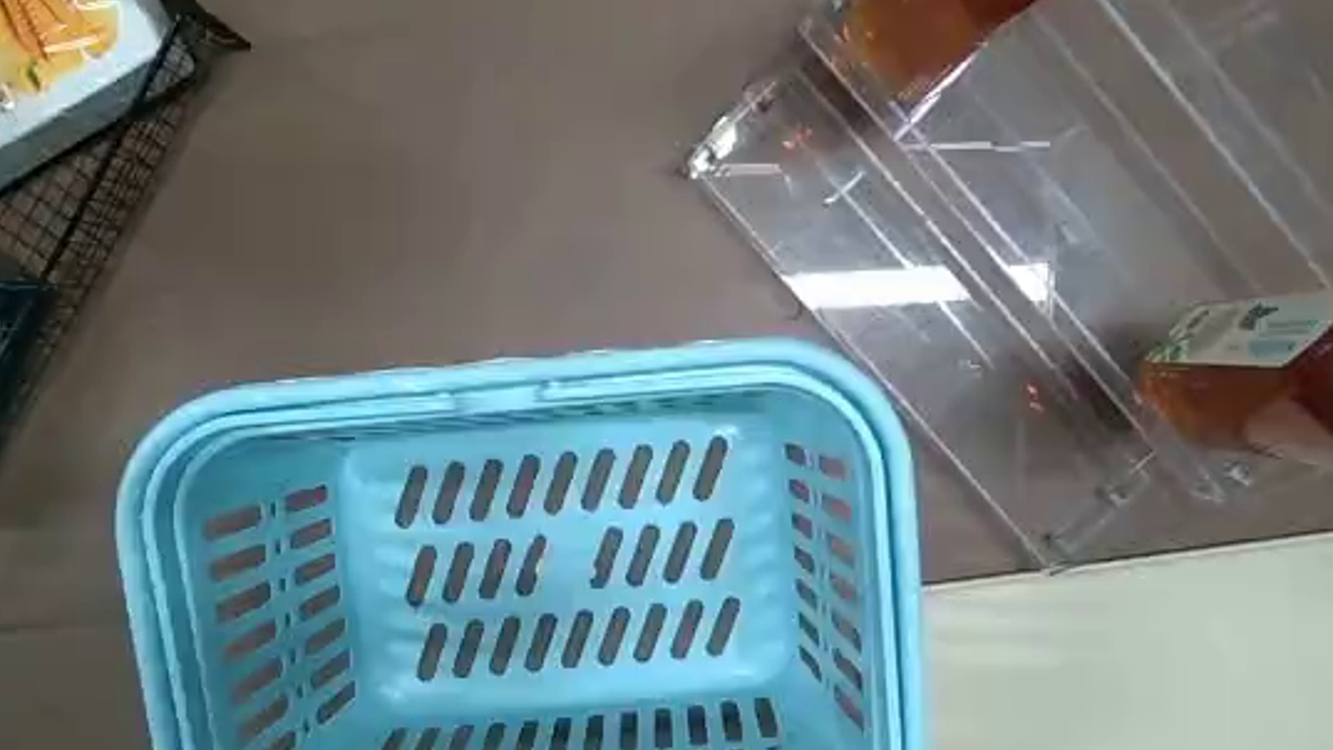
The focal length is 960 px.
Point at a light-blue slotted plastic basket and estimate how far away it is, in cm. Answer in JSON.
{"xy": [584, 604], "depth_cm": 56.9}
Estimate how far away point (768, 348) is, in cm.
37.3
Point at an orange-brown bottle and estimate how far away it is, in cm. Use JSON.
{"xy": [1324, 376], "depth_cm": 34.8}
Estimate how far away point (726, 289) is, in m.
0.545
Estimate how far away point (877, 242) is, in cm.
54.0
